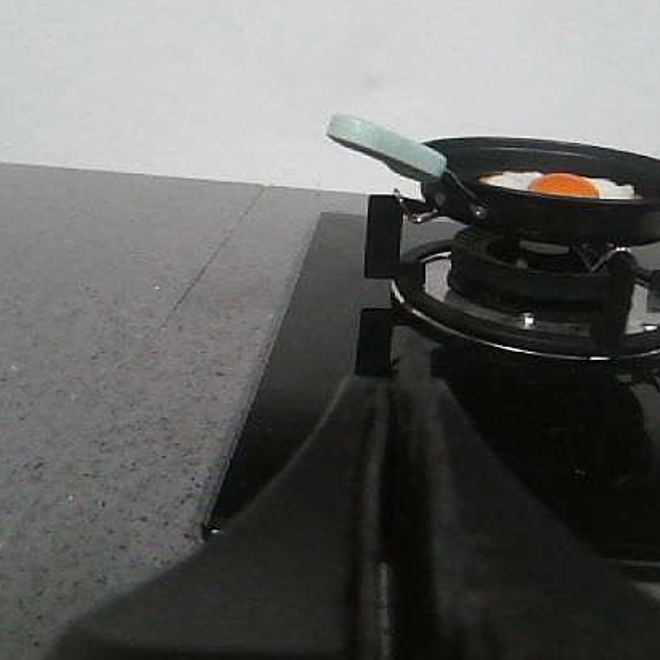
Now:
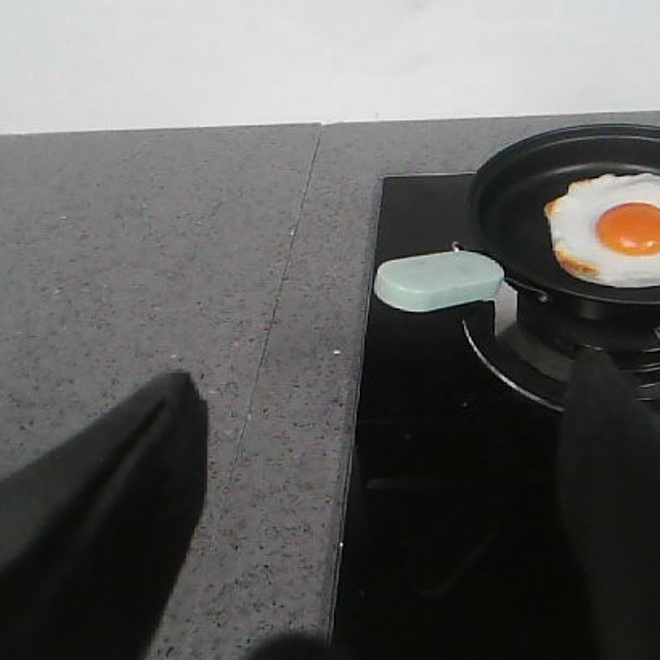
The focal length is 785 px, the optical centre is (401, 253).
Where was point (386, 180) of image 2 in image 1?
[323, 213]
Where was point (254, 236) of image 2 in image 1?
[187, 234]
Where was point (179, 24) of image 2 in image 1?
[145, 70]
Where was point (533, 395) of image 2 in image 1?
[459, 332]
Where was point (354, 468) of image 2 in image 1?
[270, 364]
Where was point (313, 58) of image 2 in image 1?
[267, 119]
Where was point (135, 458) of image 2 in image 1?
on the gripper
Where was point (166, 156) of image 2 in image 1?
[106, 185]
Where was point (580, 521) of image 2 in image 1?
on the gripper
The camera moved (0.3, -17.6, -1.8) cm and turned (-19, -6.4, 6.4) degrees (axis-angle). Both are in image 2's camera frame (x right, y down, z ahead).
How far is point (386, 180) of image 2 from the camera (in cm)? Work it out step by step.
Same point in image 1: (323, 213)
Lens distortion: small
Without the rotation = (323, 213) rotated by (19, 6.4, -6.4) degrees = (389, -57)
Disparity in y = -57 - 180 = -237 px
Pixels from centre = -57 - 253 = -310 px
Depth = (focal length * move down - pixels from centre * move ahead) / disparity = (785 * (-17.6) - (-310) * (-1.8)) / (-237) = (-13816 - 558) / (-237) = -14374 / (-237) = 60.6 cm
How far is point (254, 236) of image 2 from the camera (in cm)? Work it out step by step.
Same point in image 1: (187, 234)
Lens distortion: small
Without the rotation = (187, 234) rotated by (19, 6.4, -6.4) degrees = (254, -14)
Disparity in y = -14 - 236 = -250 px
Pixels from centre = -14 - 253 = -267 px
Depth = (focal length * move down - pixels from centre * move ahead) / disparity = (785 * (-17.6) - (-267) * (-1.8)) / (-250) = (-13816 - 480.6) / (-250) = -14296.6 / (-250) = 57.2 cm
